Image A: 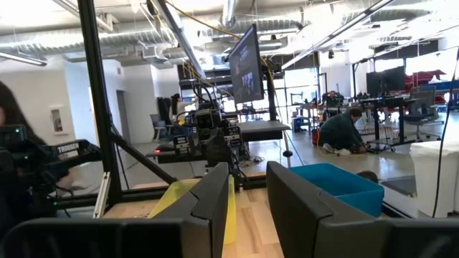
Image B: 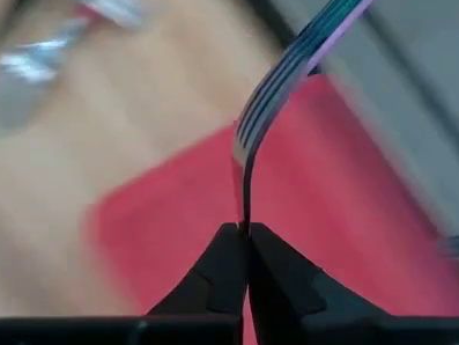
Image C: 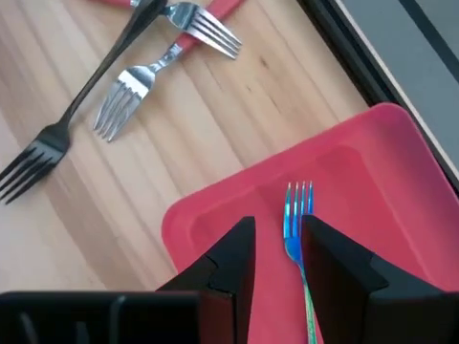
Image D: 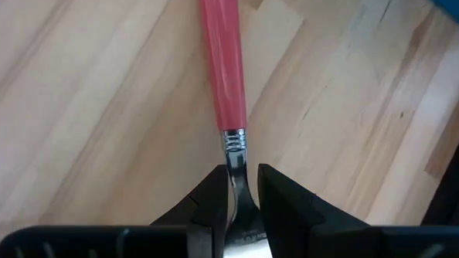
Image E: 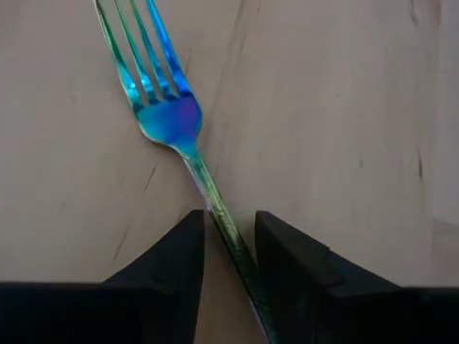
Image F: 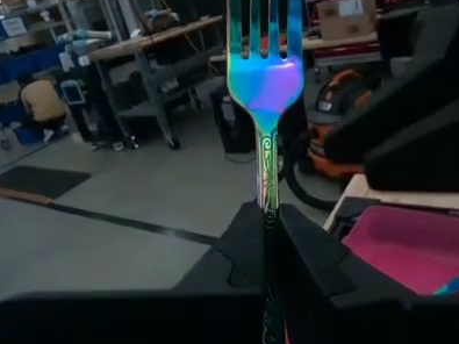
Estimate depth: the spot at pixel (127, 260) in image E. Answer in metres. 0.10
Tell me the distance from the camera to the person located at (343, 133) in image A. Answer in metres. 3.89
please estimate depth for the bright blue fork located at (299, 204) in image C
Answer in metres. 0.26
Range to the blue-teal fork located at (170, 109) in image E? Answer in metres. 0.12
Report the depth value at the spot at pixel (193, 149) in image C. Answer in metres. 0.26
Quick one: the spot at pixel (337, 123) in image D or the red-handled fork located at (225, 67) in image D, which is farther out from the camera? spot at pixel (337, 123) in image D
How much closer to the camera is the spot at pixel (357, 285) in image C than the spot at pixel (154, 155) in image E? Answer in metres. 0.06
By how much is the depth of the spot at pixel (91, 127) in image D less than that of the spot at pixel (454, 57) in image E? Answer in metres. 0.04
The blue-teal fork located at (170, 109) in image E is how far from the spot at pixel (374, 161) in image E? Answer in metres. 0.08
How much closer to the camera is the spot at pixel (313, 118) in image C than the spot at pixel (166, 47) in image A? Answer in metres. 4.27
